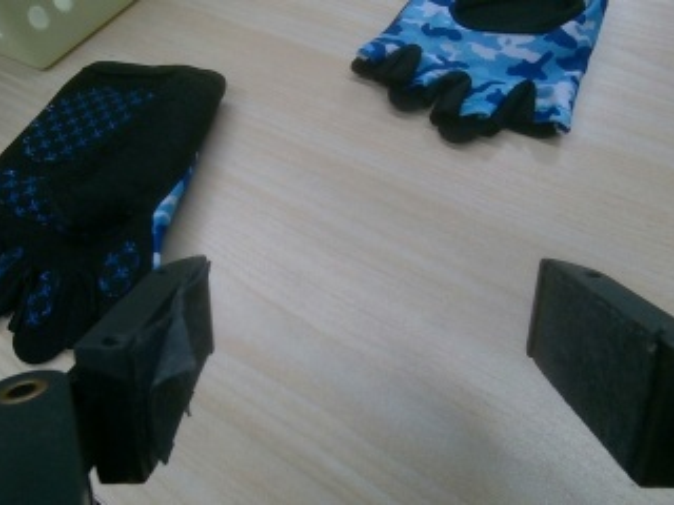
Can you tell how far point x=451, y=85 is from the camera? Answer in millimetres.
182

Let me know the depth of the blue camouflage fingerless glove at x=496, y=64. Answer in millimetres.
187

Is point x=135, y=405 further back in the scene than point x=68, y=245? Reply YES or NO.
NO

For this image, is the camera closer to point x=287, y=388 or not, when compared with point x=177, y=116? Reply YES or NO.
YES

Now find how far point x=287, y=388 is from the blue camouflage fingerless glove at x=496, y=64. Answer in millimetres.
150

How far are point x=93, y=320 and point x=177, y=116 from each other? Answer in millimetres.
82

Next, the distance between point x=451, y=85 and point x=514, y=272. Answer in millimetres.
82

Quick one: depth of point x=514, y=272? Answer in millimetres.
147

